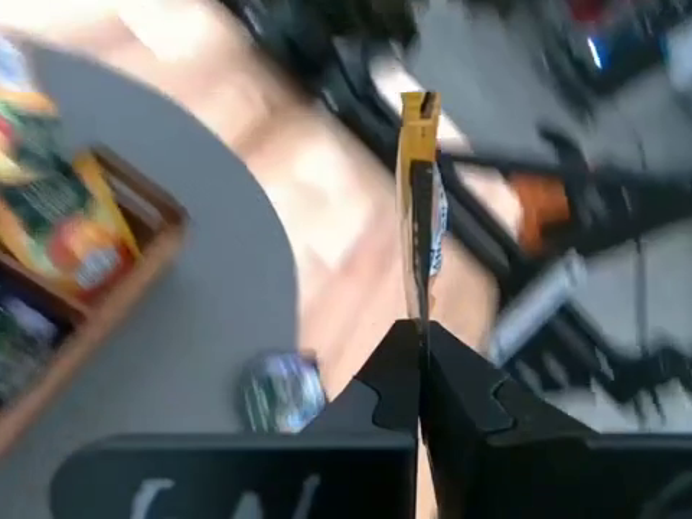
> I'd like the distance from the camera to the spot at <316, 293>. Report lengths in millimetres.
417 millimetres, roughly.
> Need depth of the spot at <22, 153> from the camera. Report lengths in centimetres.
The depth is 31.8 centimetres.
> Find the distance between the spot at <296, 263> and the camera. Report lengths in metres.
About 0.416 metres.
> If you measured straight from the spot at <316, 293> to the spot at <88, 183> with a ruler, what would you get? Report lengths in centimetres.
Somewhere around 19.8 centimetres.
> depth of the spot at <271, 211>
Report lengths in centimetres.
About 42.3 centimetres from the camera.
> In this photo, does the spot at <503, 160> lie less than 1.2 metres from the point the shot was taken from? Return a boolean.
true
